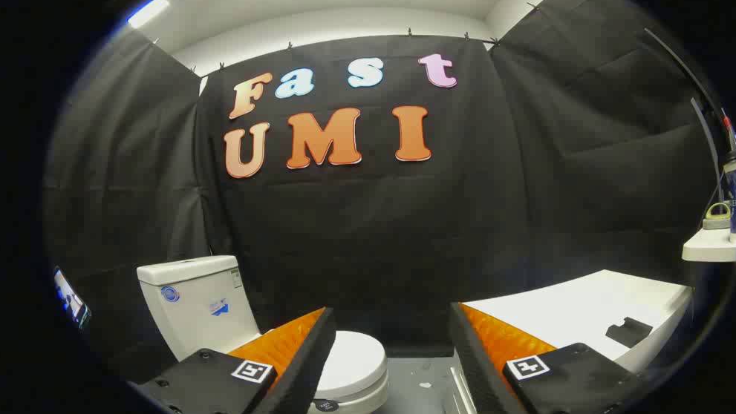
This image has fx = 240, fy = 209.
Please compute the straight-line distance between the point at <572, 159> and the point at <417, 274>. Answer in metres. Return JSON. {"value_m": 1.059}
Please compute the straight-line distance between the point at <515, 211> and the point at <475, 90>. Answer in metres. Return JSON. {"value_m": 0.853}
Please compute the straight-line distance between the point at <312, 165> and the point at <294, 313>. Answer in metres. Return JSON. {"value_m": 1.085}
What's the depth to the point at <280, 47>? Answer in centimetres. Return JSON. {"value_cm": 134.7}
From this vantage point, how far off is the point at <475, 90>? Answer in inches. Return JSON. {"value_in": 45.4}
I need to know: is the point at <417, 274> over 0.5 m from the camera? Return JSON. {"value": true}
